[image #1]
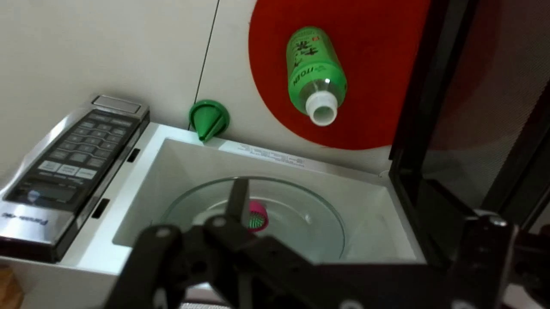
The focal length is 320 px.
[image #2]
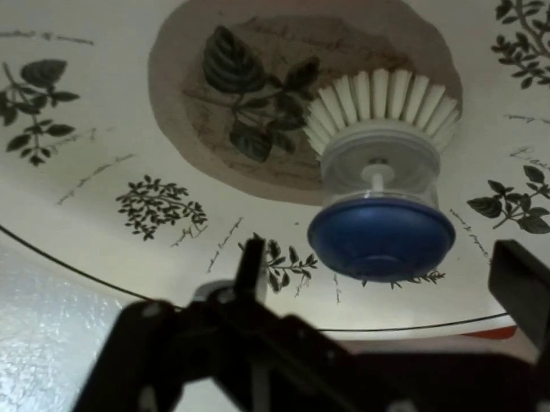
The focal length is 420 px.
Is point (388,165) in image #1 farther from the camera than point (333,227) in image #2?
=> Yes
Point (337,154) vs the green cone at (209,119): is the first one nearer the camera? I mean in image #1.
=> No
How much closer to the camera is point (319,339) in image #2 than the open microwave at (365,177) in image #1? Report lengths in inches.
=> 19.7
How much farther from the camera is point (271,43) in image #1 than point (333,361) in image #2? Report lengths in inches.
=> 15.3
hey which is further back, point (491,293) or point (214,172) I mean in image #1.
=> point (214,172)
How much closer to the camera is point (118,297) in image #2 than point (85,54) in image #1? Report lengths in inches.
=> 8.0
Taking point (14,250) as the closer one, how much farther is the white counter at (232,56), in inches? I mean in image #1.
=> 7.6
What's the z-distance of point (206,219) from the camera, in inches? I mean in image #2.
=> 11.5
